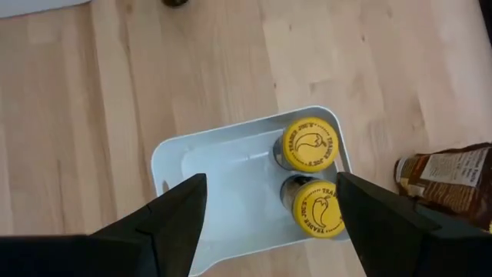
> Which way, right or left in the image, would the lid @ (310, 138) be shoved if the brown packet @ (444, 177) were pushed straight into it?
(1) right
(2) left
2
> If the lid had been mistakenly moved to exactly where the brown packet @ (444, 177) is, which way would it need to go back in the image, left or right?
(1) left
(2) right
1
